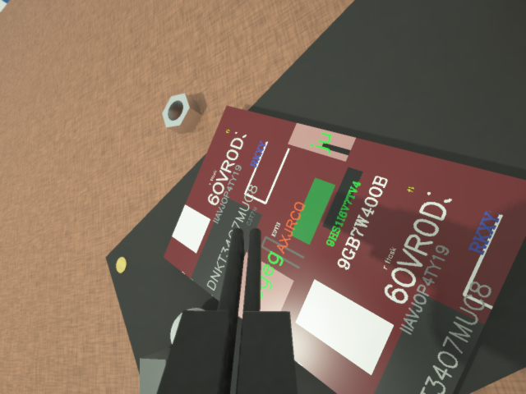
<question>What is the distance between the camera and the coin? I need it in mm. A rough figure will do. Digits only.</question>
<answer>340</answer>
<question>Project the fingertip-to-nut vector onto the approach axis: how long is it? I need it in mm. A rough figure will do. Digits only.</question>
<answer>185</answer>
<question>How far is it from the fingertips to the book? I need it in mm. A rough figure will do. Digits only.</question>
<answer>82</answer>
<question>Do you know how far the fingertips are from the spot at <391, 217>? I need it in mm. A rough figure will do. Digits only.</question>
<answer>99</answer>
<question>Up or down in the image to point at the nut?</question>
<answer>up</answer>
